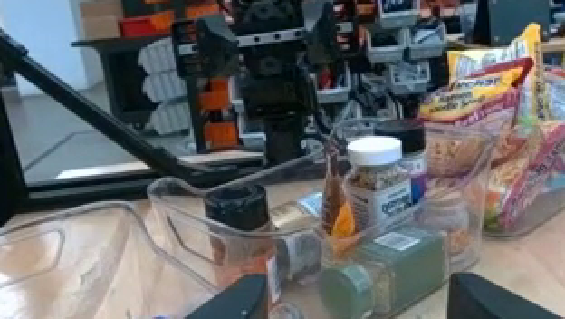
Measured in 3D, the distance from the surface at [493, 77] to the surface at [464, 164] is 10.1 cm.
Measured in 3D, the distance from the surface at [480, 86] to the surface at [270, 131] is 27.3 cm.
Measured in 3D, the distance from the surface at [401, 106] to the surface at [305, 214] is 213.0 cm.
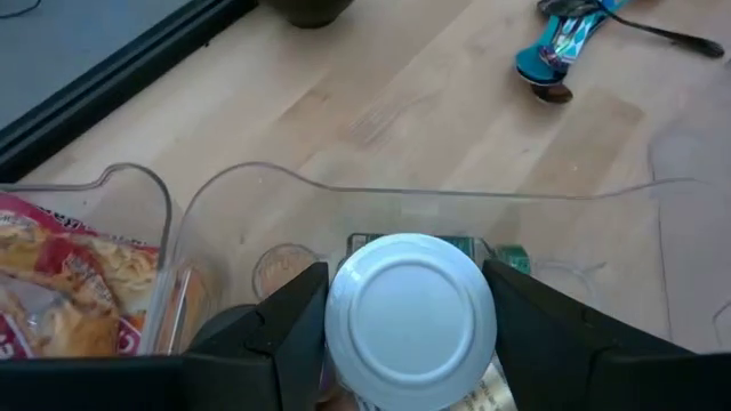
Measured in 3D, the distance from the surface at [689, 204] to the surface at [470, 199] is 16.9 cm.
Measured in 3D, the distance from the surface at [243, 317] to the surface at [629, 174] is 32.3 cm.
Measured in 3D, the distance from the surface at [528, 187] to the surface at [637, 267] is 9.4 cm.
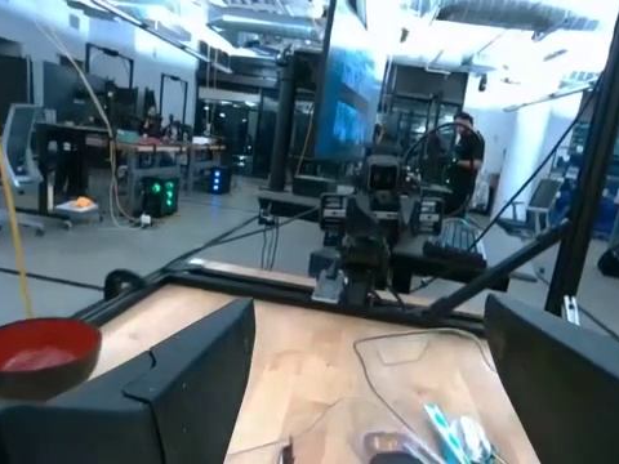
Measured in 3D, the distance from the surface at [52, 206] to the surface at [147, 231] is 80.7 cm.
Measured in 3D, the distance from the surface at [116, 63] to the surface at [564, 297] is 539.9 cm.
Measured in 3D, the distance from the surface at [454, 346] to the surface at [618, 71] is 51.5 cm.
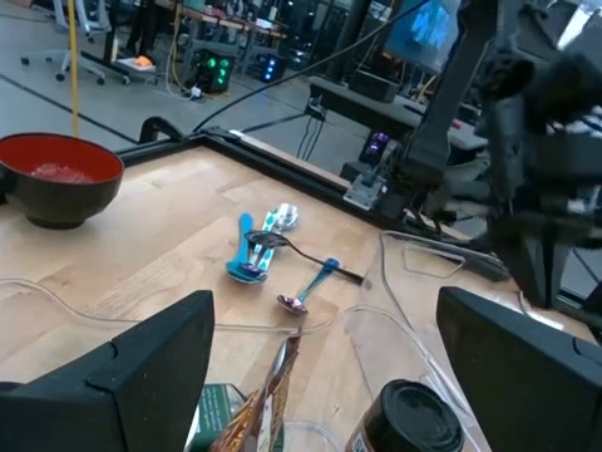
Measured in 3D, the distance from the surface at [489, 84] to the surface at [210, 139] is 47.8 cm.
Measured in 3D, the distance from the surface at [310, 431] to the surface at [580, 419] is 27.3 cm.
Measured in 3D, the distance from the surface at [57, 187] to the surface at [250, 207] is 28.6 cm.
